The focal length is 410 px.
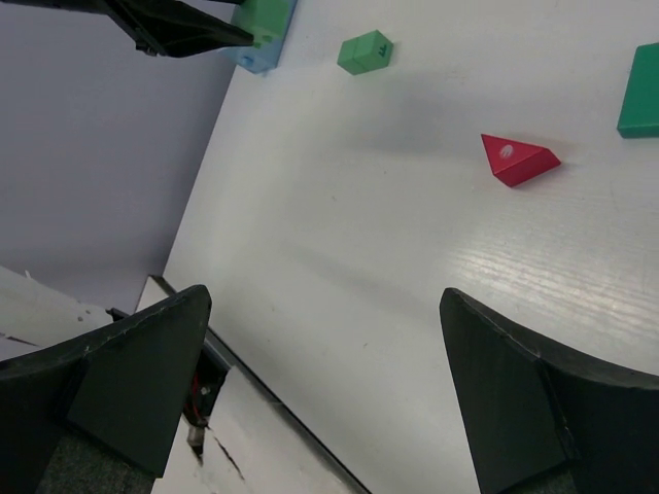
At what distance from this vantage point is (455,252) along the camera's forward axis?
0.35 meters

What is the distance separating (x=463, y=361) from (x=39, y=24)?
83.3 centimetres

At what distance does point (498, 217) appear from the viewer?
1.070ft

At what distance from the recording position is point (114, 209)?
0.77 metres

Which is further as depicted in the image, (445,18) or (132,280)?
(132,280)

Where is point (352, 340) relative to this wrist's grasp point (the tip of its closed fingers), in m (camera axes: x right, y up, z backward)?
(0.020, -0.078, -0.258)

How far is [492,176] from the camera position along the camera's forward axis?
1.112 feet

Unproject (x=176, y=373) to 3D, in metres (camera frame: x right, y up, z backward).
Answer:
(-0.049, -0.039, -0.122)

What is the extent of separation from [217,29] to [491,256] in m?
0.30

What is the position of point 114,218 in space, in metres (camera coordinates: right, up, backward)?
(-0.433, 0.049, -0.777)

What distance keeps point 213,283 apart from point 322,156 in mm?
285

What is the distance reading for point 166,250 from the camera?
2.795 ft

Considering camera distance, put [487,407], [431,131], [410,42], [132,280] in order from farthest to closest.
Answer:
[132,280] → [410,42] → [431,131] → [487,407]

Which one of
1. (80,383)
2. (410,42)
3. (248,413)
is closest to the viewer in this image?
(80,383)

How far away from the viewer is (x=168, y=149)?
80.7 centimetres

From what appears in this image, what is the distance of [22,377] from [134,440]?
0.133 feet

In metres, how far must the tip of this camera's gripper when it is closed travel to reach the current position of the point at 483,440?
0.07

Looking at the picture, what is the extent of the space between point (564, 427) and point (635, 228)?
0.25 m

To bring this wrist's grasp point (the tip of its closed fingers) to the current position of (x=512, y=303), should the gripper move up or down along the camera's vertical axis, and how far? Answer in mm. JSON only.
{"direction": "down", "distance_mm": 25}

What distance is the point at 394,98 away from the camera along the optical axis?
44.7 cm

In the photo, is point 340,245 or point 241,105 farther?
point 241,105

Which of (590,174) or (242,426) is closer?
(590,174)

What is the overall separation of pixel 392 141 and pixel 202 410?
44.2cm

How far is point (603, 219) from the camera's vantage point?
27.1 cm

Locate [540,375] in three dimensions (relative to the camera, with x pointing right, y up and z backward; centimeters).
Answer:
(3.7, -2.4, -7.4)

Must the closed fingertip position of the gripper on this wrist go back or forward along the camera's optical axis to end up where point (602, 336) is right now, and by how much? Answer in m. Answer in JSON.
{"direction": "forward", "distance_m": 0.106}

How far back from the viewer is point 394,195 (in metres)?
0.41
